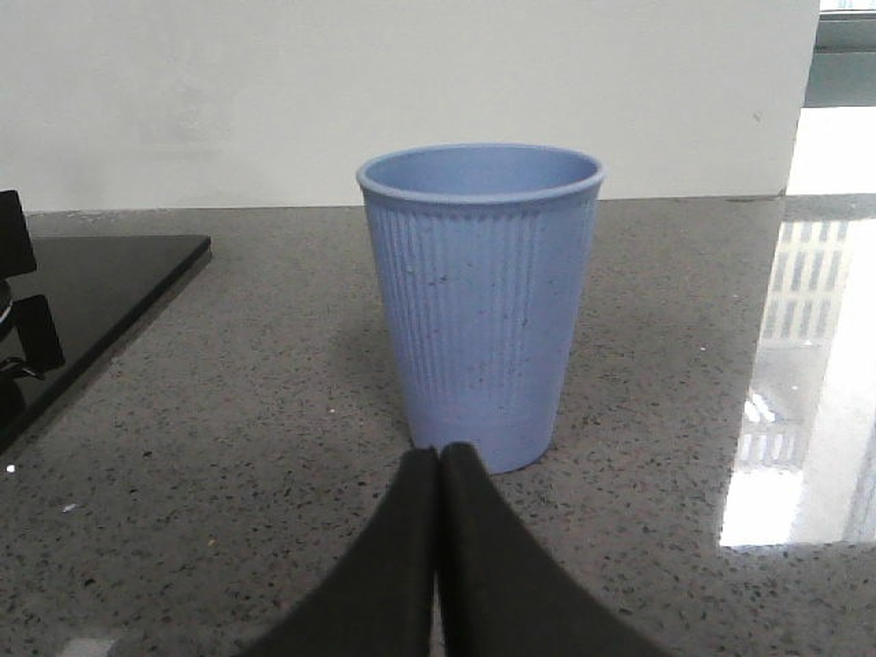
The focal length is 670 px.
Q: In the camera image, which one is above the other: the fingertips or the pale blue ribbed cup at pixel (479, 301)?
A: the pale blue ribbed cup at pixel (479, 301)
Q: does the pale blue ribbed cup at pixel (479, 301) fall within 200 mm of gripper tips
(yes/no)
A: yes
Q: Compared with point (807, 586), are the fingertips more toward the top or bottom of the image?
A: top
